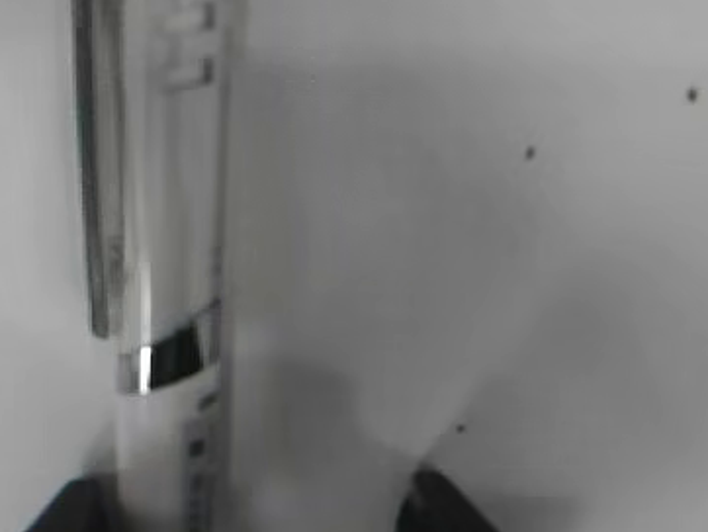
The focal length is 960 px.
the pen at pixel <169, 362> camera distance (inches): 4.0
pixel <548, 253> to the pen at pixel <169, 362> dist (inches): 1.7
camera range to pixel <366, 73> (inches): 4.0
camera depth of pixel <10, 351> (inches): 4.3
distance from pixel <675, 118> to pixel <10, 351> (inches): 3.1
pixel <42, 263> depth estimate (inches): 4.2
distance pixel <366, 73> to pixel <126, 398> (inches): 1.7
